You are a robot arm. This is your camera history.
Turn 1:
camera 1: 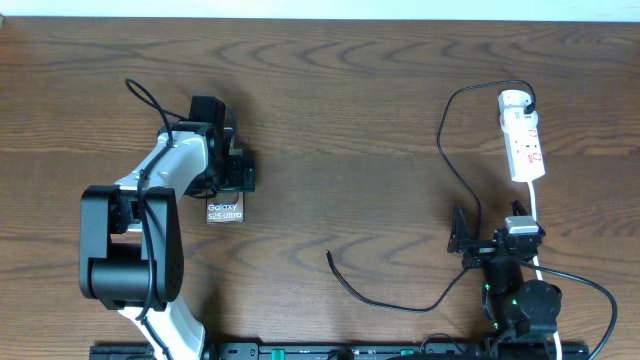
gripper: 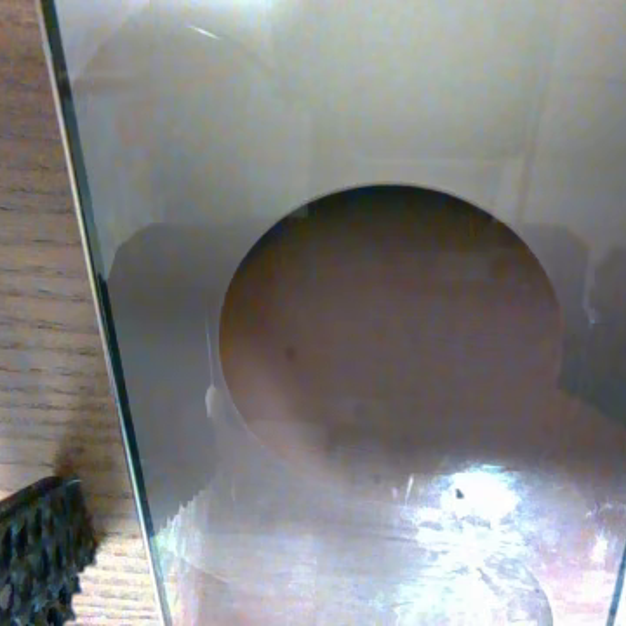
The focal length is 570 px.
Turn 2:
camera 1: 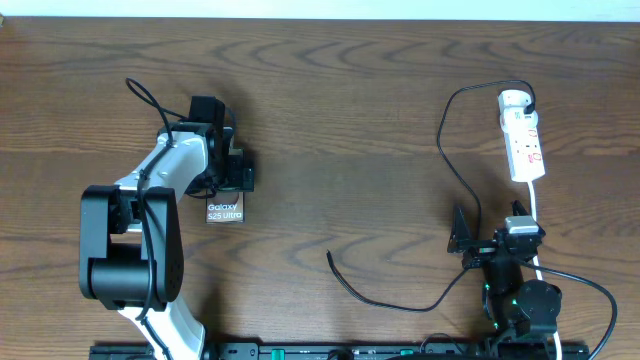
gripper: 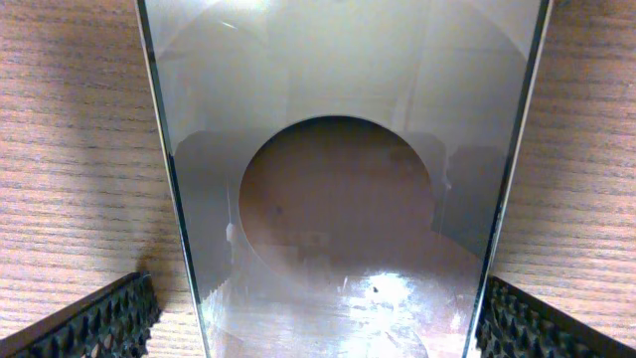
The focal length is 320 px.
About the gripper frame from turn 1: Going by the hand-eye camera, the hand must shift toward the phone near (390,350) up.
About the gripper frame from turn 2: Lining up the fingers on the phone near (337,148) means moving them zero centimetres to the right and five centimetres up.
